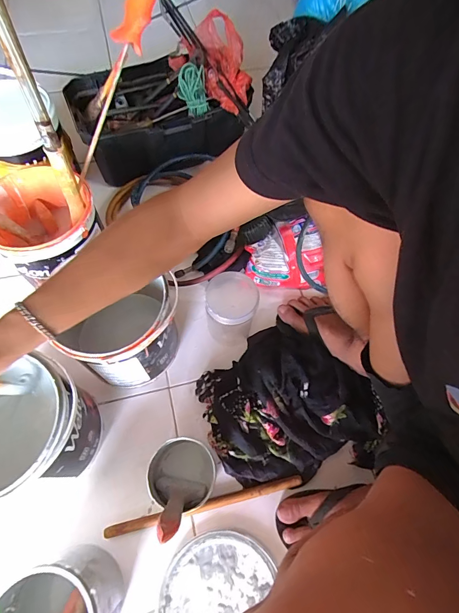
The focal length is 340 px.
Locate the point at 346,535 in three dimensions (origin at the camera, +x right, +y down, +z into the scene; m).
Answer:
(0.084, 0.164, 0.240)

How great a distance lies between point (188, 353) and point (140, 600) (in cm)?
36.2

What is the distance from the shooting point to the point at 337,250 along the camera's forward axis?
0.306m

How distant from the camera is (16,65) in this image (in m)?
0.383

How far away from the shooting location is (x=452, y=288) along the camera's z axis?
20.9 centimetres

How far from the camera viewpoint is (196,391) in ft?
1.882

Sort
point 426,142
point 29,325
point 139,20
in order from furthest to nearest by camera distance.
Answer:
1. point 139,20
2. point 29,325
3. point 426,142

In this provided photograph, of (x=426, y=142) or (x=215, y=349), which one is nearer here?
(x=426, y=142)

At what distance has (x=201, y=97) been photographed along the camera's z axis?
2.218 ft

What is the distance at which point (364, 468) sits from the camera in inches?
21.56

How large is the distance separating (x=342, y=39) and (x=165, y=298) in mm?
351

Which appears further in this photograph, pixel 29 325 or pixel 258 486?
pixel 258 486

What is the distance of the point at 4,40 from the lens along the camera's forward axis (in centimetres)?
36.5

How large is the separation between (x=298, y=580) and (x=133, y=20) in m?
0.587

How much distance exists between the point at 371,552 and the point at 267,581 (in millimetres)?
353

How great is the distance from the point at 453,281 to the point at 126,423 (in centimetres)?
53.8

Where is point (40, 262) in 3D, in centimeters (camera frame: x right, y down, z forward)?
(-30.2, -7.0, 53.6)

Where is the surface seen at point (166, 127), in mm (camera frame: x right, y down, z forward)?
(-131, -370, 696)

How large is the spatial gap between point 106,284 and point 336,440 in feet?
1.451

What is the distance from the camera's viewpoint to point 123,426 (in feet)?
1.902

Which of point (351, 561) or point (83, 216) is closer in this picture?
point (351, 561)

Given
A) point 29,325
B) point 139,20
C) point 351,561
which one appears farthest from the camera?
point 139,20

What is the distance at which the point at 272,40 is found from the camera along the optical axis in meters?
0.669
